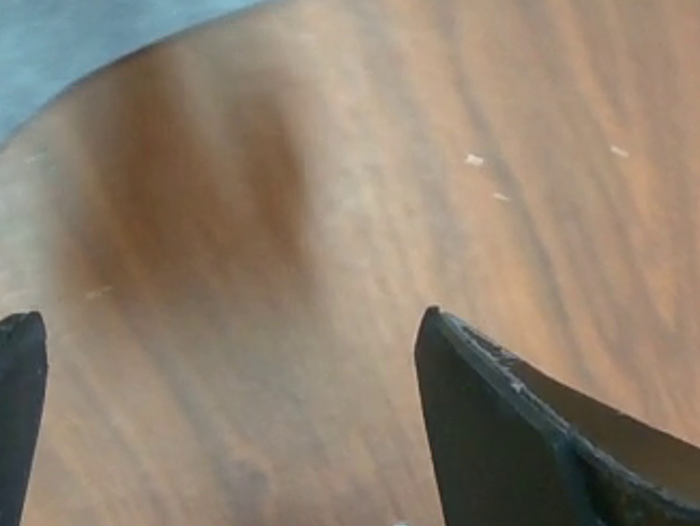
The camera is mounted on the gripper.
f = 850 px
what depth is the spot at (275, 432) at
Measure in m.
~0.225 m.
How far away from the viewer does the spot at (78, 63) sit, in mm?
~186 mm.
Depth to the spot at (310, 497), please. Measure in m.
~0.232 m.
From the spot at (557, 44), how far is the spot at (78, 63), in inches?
~4.5 in.
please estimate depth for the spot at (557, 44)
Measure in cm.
~21.2 cm.
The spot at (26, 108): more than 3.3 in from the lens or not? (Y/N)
Y.
